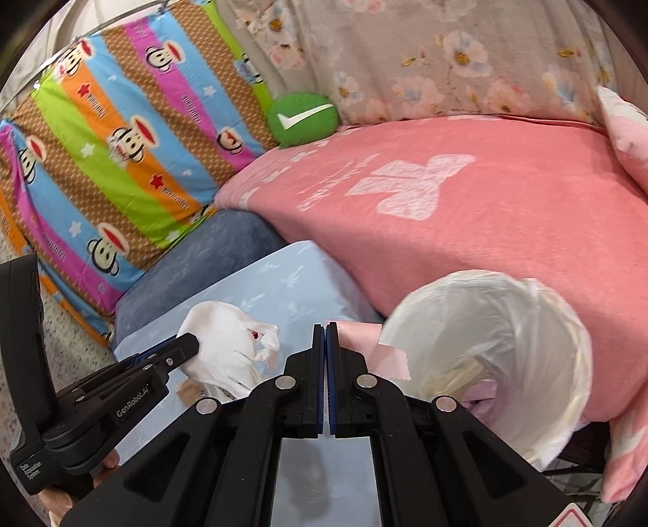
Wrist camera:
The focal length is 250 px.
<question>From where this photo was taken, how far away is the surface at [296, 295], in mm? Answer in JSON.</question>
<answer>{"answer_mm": 423}</answer>
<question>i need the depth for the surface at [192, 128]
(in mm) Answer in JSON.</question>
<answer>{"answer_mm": 848}</answer>
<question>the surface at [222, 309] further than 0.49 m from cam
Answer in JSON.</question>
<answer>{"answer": false}</answer>
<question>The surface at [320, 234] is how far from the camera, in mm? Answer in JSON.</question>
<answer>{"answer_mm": 545}</answer>
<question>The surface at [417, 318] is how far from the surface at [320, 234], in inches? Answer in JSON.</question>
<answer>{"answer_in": 12.1}</answer>
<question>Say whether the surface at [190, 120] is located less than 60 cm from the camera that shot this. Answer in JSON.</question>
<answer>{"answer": false}</answer>
